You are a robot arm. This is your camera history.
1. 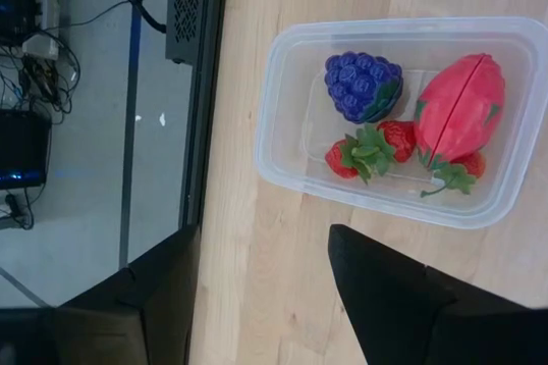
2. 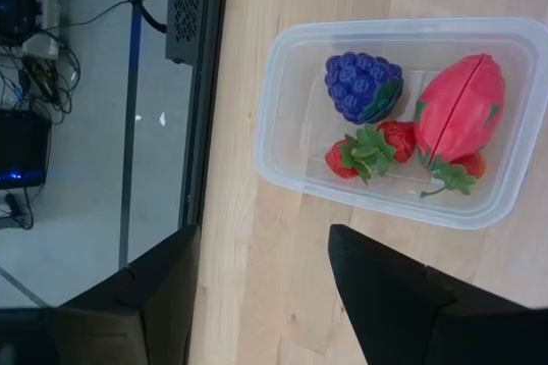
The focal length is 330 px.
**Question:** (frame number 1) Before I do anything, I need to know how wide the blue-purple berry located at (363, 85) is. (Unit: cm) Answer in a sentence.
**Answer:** A gripper closing on the blue-purple berry located at (363, 85) needs an opening of about 5.0 centimetres.

